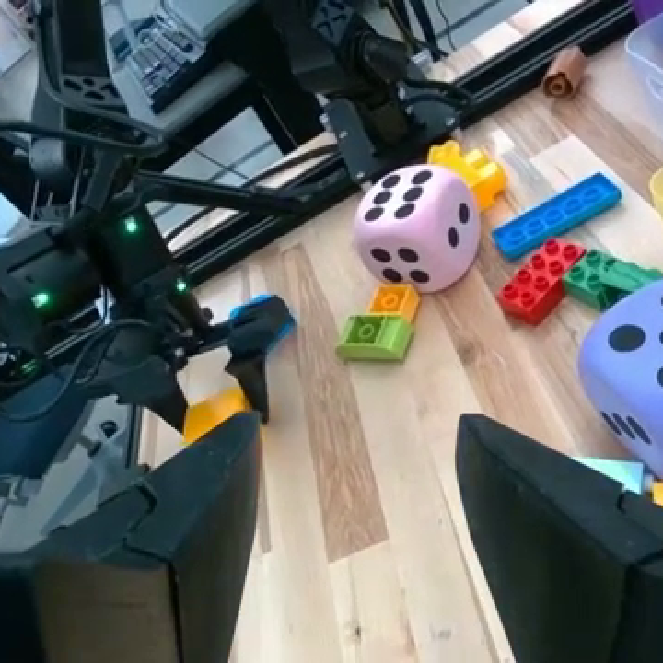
Left/right direction to push the blue block located at (592, 196) to the pink die: left.
The photo shows the pink die, relative to the yellow block located at (203, 411), on the right.
Considering only the image's vertical axis, the way the pink die lies from the yellow block located at (203, 411) is up.
Considering only the image's vertical axis, the way the blue block located at (592, 196) lies from the yellow block located at (203, 411) is up.
